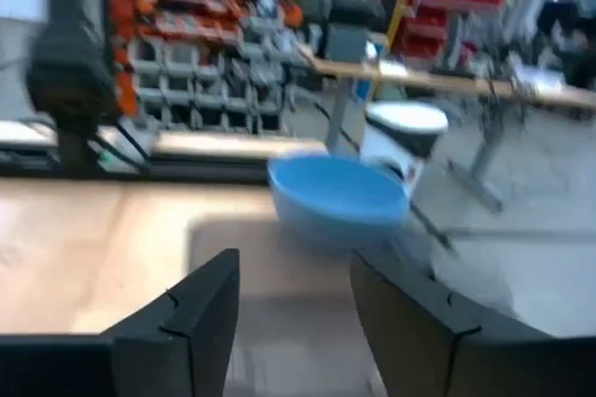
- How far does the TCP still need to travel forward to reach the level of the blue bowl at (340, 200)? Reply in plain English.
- In the pointing direction, the distance still to close between the jaws and the blue bowl at (340, 200) is 30.8 centimeters.
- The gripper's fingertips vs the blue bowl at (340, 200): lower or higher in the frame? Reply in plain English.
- The gripper's fingertips are lower in the frame.
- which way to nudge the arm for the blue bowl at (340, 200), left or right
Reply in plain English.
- To center on the blue bowl at (340, 200), the arm must translate right.
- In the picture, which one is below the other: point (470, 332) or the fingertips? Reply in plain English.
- In the picture, point (470, 332) is below the fingertips.
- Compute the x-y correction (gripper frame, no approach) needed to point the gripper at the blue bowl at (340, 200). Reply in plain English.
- In the tool frame, pointing the fingers straight at the blue bowl at (340, 200) calls for a shift of 8.6 centimeters right and 9.6 centimeters down.
